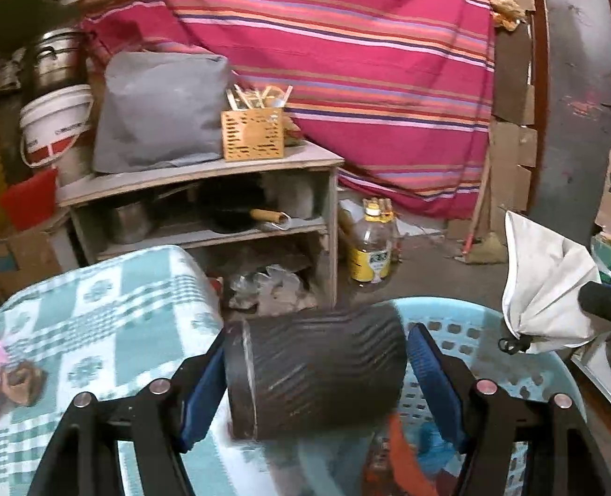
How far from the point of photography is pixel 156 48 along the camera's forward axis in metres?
0.720

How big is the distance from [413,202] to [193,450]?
132.1 cm

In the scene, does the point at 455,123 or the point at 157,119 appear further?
the point at 455,123

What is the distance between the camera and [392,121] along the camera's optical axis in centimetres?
104.9

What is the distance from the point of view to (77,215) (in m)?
0.608

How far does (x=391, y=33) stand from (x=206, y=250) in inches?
43.74

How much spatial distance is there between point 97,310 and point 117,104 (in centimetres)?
62.4

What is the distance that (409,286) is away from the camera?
113.5 centimetres

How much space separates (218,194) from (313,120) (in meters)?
0.432

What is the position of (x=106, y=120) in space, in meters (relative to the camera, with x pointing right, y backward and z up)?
(-0.624, -0.675, 0.398)

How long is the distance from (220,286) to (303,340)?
2.881 feet

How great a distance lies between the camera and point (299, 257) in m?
1.048

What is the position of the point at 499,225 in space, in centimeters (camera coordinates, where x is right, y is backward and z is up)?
(106.1, -132.2, 13.3)

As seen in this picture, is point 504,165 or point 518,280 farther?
point 504,165

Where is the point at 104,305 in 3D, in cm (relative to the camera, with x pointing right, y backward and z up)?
(-26.2, -30.4, -7.2)

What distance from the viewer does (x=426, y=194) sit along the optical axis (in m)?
1.263

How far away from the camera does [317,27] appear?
0.828 meters

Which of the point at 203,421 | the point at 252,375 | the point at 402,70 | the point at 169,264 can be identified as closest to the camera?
the point at 203,421

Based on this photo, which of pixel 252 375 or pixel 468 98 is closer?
pixel 252 375

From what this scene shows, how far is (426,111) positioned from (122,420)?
1.310 metres

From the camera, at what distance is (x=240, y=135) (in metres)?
0.662

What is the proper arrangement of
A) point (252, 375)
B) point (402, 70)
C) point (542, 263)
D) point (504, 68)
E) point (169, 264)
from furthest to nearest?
point (504, 68) → point (402, 70) → point (169, 264) → point (542, 263) → point (252, 375)

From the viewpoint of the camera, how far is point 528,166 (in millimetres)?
1147
